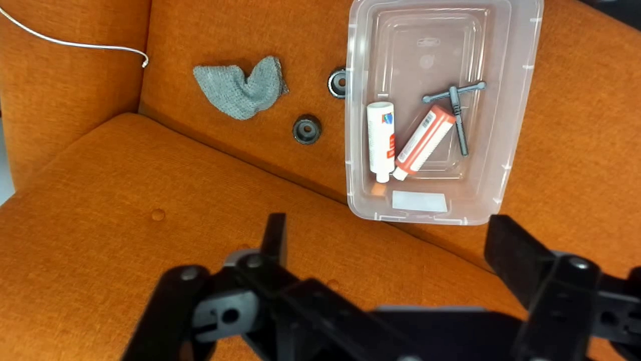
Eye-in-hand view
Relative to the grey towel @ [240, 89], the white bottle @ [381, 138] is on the right in the image.
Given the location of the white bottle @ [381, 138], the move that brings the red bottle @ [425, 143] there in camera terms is 0.086 metres to the left, 0.011 metres up and 0.014 metres forward.
